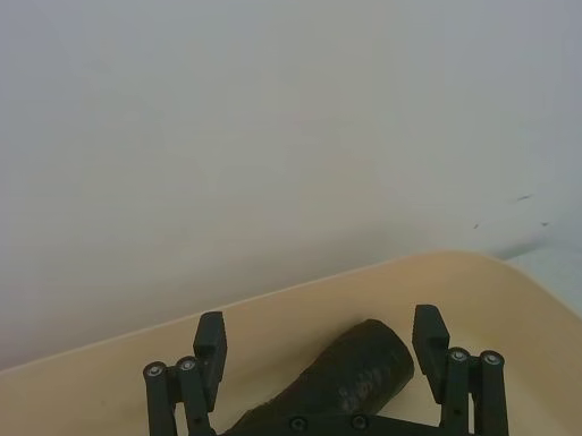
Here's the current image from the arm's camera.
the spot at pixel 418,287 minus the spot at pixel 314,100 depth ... 6.2cm
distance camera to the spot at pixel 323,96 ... 22.7cm
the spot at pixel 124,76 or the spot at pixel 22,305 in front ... the spot at pixel 124,76
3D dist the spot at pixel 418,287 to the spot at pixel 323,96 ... 14.0cm
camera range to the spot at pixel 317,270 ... 30.2cm
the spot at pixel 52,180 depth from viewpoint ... 20.3cm
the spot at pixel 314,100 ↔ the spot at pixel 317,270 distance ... 12.1cm
